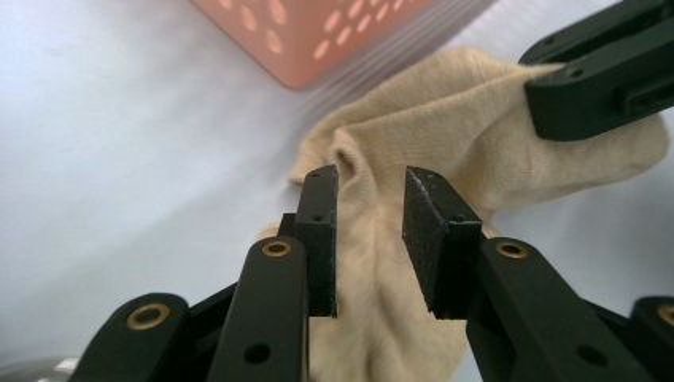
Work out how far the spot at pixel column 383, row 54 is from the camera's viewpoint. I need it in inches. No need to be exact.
Somewhere near 7in.
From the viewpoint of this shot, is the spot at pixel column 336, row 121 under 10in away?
yes
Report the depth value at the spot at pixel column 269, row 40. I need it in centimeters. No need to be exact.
Looks like 14cm.
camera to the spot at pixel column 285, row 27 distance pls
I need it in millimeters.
That's 132mm.
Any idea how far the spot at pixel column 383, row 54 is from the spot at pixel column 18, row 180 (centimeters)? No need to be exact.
They're about 17cm apart.
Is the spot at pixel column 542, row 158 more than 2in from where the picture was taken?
yes
